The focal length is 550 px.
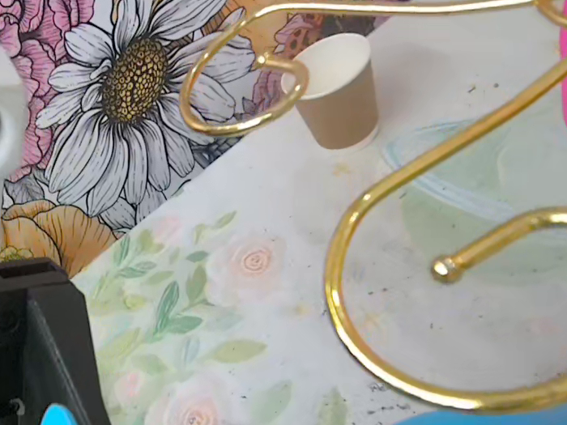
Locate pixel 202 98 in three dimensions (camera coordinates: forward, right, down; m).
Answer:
(0.760, -0.113, -0.143)

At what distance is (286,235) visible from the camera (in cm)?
61.2

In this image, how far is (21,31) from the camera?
23.01 inches

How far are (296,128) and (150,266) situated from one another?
0.238m

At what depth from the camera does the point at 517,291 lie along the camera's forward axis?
0.498 m

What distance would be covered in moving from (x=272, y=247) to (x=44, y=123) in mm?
316

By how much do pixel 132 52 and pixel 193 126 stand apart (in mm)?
138

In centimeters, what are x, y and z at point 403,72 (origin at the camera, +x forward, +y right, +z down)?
(71.4, 12.1, -14.4)

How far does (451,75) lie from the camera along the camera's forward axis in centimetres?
68.2

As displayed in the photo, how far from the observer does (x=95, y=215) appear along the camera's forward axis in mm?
738

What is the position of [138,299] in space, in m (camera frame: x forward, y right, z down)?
(0.622, -0.169, 0.096)

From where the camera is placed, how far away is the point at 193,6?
0.696 meters

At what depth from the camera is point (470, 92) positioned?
0.656 m

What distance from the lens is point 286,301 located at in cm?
55.5

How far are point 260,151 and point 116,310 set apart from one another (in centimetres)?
25.8

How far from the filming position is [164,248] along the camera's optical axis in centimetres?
66.0
